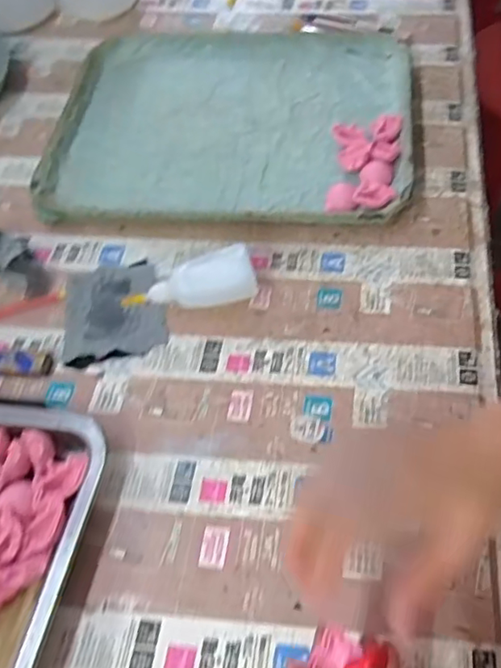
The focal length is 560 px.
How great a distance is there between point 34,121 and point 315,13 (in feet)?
1.099

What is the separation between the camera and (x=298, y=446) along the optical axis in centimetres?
38.3

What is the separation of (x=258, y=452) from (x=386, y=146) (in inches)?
11.52

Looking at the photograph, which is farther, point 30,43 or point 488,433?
point 30,43

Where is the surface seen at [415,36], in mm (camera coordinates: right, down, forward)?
(184, -328, 591)

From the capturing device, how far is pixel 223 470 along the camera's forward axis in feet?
1.257

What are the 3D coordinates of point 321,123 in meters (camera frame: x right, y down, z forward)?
(0.074, -0.210, 0.547)

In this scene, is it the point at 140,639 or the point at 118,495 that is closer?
the point at 140,639

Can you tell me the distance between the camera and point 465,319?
0.411 meters

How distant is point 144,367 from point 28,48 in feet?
1.498

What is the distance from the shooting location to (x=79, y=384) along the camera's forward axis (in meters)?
0.440

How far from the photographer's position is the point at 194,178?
20.95 inches

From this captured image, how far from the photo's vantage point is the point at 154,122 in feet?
1.901

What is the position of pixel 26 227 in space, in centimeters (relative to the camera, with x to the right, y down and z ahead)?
(-19.4, -9.5, 53.4)

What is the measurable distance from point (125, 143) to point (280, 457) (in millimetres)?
356

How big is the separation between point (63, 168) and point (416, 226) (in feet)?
1.088

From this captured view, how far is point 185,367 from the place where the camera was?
1.422 feet

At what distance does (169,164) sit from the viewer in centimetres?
54.6

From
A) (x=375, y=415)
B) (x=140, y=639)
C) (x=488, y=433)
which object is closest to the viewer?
(x=488, y=433)

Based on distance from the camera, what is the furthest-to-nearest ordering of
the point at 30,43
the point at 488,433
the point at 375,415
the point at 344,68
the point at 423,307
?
the point at 30,43, the point at 344,68, the point at 423,307, the point at 375,415, the point at 488,433

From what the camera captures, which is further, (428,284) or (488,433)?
(428,284)

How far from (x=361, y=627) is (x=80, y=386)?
0.259 m

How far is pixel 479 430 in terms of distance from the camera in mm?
286
